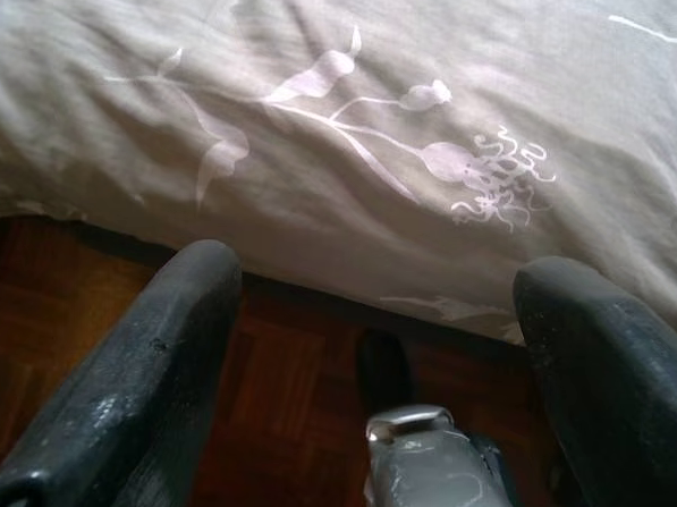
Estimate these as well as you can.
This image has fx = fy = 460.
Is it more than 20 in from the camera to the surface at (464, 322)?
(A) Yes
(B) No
B
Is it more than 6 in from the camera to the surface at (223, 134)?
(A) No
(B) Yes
B
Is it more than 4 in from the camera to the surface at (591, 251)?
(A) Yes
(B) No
A
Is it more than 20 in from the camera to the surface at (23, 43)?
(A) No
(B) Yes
A
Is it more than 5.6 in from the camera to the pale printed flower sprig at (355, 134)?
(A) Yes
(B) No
A
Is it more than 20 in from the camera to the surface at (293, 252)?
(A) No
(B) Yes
A
